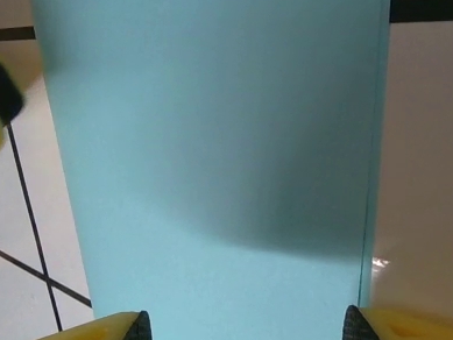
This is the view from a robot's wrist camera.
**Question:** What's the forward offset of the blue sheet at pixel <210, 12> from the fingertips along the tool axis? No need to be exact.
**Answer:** 3 cm in the pointing direction.

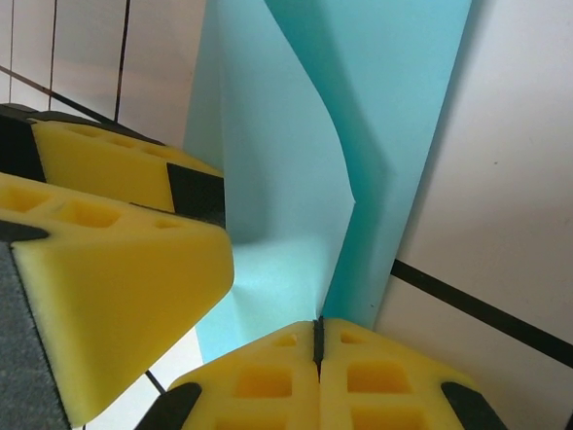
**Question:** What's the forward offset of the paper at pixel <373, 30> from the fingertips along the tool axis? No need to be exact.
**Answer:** 3 cm in the pointing direction.

